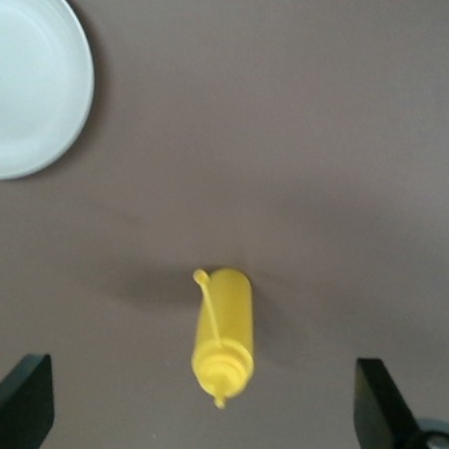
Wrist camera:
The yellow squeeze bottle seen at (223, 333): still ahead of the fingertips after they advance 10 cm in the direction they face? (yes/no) yes
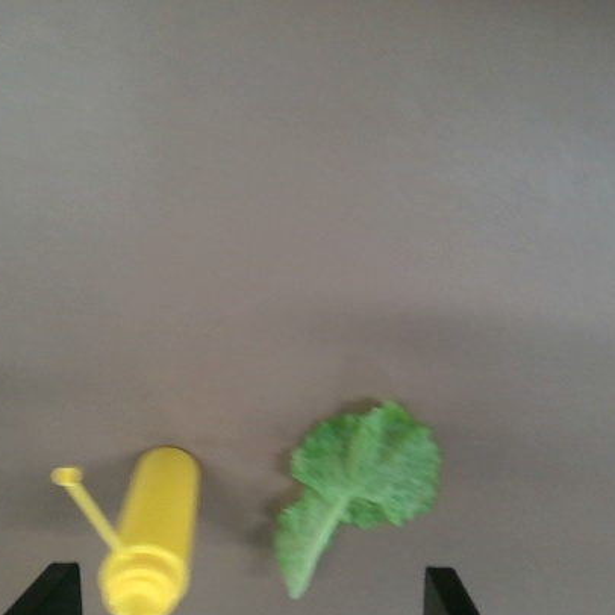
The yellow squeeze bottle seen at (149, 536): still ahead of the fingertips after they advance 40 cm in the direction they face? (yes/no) no
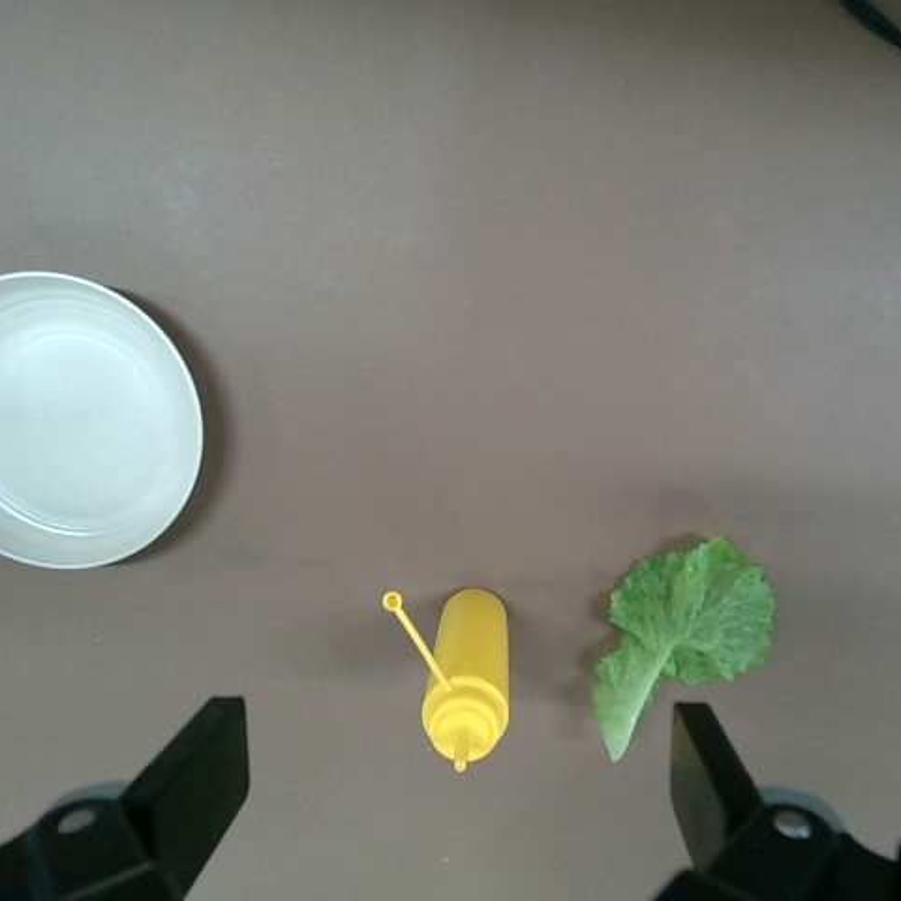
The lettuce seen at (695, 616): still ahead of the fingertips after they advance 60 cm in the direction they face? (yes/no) no
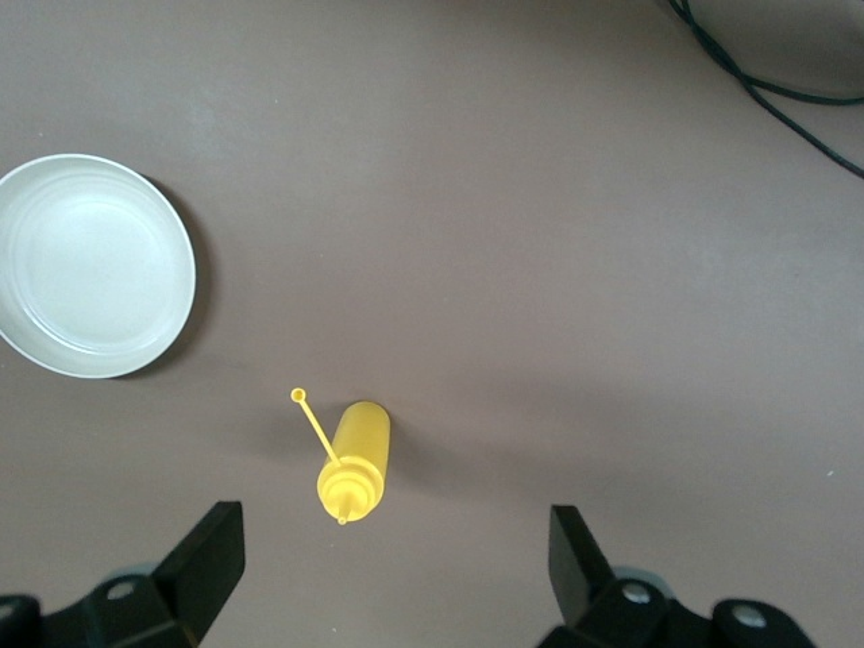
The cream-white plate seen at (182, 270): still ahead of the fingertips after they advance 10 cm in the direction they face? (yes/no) yes
